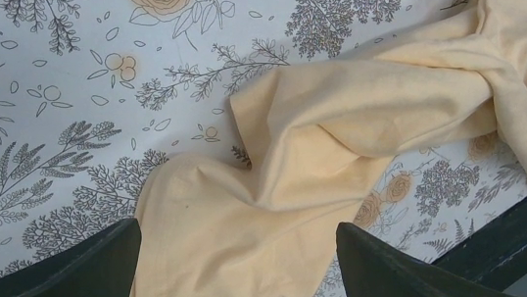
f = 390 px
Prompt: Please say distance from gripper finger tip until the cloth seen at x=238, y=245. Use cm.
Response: Around 12 cm

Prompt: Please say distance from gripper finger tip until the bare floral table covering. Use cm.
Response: Around 13 cm

